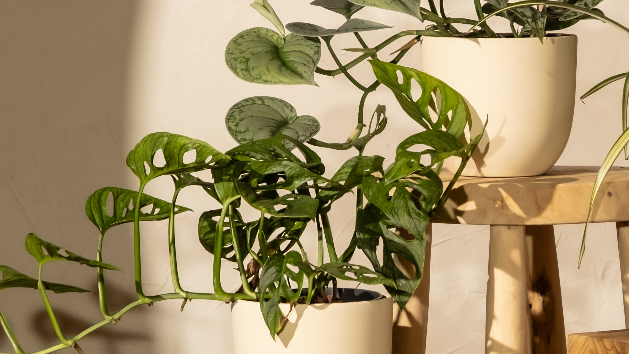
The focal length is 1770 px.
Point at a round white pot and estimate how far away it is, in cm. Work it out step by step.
Location: (510, 97)
Edge pixels: (468, 38), (555, 159)
Size in pixels = √((555 - 468)² + (159 - 38)²) = 149 px
True size ≈ 12.4 cm
Depth = focal length × true size / size in pixels = 1770 × 12.4 / 149 = 147.3 cm
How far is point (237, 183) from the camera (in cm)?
136.0
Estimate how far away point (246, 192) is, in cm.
136.3
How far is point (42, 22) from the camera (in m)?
1.760
